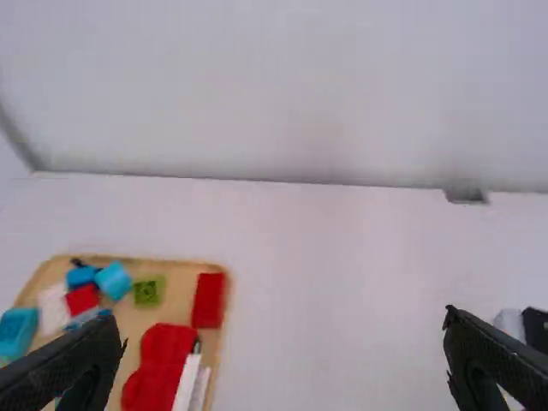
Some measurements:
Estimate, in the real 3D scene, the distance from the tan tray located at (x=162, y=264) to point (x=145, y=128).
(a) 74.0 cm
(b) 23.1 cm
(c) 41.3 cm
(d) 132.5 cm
b
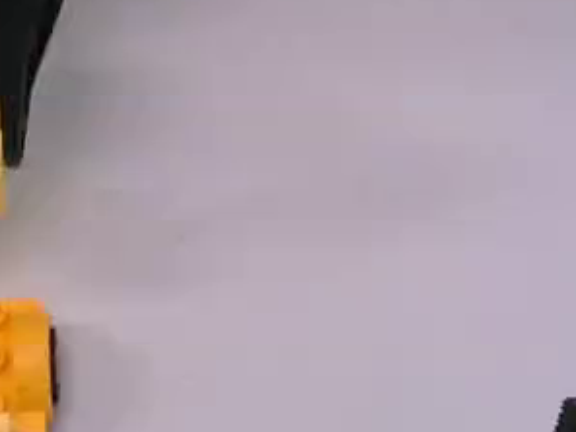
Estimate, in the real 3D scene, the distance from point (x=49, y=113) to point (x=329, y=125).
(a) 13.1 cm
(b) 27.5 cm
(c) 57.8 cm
a
